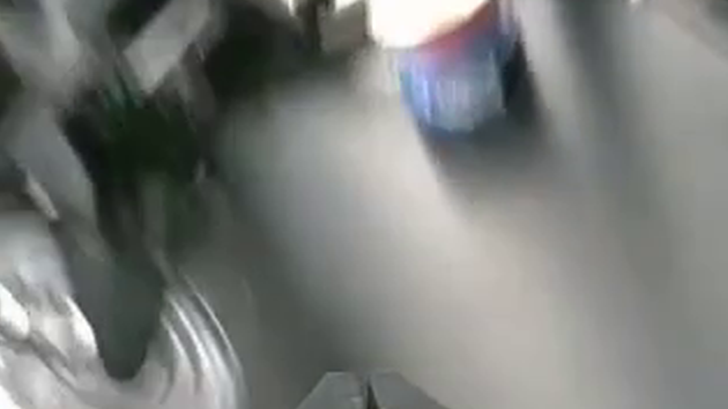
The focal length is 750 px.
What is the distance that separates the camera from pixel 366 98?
559 mm

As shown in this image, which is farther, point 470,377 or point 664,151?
point 664,151

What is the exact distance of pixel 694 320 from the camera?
322 mm

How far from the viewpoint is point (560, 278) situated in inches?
14.43

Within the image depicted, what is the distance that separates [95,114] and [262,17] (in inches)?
2.14

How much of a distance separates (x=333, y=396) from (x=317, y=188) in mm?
412

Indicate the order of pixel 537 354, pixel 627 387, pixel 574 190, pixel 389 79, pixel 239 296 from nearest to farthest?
pixel 627 387, pixel 537 354, pixel 574 190, pixel 239 296, pixel 389 79

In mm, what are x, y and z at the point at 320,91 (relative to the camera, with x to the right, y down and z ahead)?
(-36, -87, 595)

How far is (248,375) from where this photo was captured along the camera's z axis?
0.40m

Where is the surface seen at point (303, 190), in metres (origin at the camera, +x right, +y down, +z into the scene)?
(-0.042, -0.009, 0.507)

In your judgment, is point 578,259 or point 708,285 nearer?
point 708,285

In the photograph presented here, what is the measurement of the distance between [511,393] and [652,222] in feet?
0.36

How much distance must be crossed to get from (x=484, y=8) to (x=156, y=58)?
10.84 inches

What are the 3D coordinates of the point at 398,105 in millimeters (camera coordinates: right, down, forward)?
(22, -68, 536)

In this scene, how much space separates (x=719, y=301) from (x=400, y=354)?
142 millimetres

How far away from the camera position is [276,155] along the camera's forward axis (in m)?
0.55

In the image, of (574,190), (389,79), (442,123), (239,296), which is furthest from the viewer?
(389,79)

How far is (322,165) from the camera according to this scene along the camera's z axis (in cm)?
52.0

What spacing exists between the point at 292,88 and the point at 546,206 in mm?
279

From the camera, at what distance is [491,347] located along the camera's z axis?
35.1 cm

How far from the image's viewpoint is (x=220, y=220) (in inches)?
20.51

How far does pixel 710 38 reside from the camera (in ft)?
1.50

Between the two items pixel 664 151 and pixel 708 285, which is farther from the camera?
pixel 664 151
